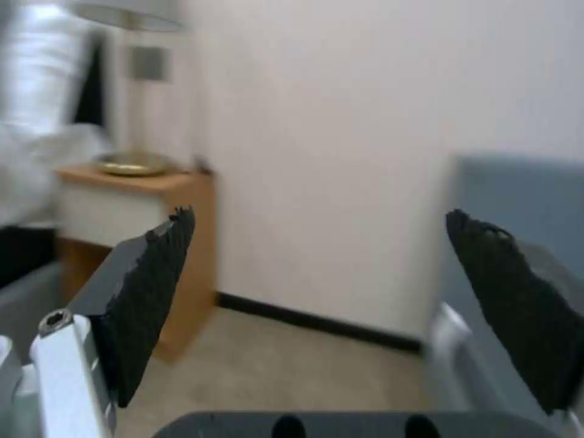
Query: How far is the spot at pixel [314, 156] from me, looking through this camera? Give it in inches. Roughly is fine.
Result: 42 inches
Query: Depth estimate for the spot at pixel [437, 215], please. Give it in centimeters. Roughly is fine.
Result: 99 centimeters
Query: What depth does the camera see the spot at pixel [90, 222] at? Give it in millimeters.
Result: 908 millimeters
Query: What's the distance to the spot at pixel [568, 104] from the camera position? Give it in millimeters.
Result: 854 millimeters
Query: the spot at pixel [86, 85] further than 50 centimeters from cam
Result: yes
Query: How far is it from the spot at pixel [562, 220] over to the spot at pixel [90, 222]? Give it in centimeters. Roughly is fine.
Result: 133 centimeters
